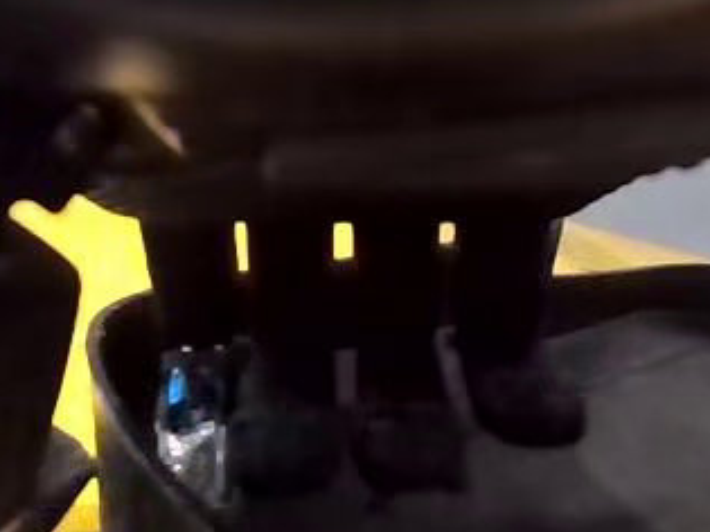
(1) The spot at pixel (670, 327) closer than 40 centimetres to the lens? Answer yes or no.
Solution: yes
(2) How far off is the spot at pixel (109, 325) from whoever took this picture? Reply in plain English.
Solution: It's 11.7 centimetres away.
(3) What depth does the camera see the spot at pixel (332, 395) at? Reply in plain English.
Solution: About 10.8 centimetres from the camera.
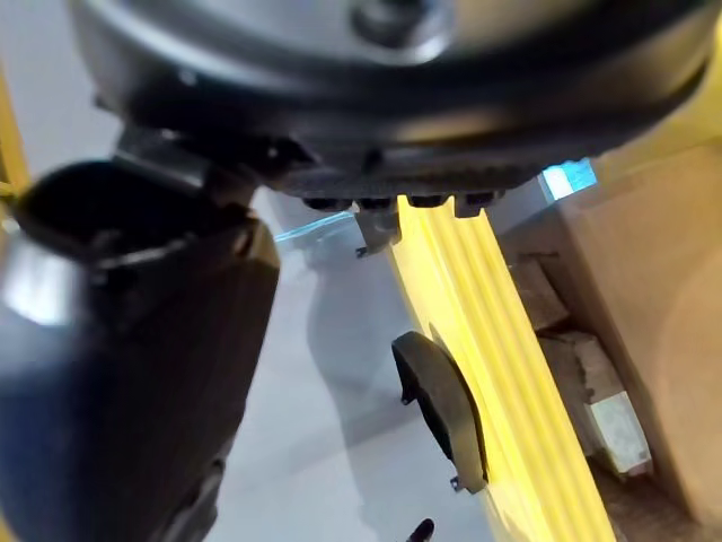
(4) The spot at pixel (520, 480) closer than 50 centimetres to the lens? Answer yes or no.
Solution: yes
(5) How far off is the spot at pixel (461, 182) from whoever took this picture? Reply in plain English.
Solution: It's 6.7 centimetres away.
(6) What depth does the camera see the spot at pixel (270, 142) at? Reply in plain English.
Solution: About 5.3 centimetres from the camera.
